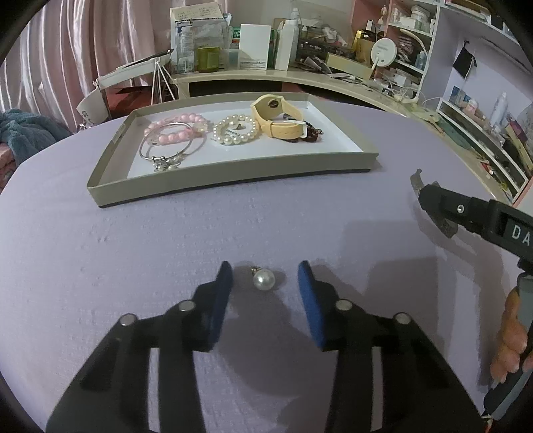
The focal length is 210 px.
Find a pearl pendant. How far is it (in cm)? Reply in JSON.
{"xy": [263, 280], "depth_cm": 12.1}
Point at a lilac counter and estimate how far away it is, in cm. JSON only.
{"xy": [100, 253], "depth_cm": 12.3}
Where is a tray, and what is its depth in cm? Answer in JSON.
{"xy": [233, 173], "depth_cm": 16.8}
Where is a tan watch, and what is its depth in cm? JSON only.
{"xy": [278, 117], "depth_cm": 28.1}
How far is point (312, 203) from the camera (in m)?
0.173
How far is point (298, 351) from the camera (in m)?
0.099
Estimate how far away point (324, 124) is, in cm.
27.8
